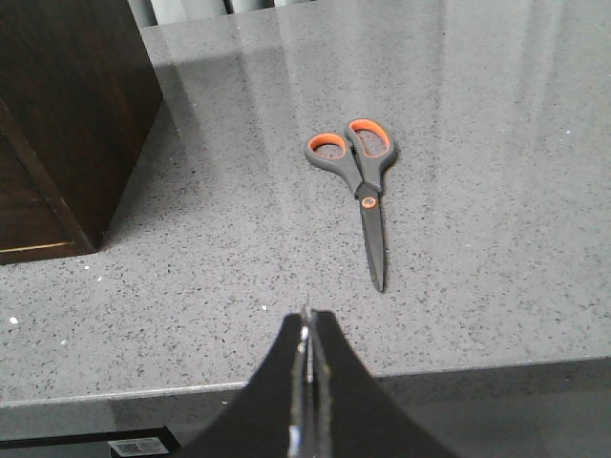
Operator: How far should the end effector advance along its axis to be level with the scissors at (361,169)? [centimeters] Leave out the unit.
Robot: 28.2
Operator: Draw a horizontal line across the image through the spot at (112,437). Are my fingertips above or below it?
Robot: above
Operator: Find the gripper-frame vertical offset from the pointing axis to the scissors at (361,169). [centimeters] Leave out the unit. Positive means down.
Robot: 2.7
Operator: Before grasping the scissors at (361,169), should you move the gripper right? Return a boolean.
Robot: true
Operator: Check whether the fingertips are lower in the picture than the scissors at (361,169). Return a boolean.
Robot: true
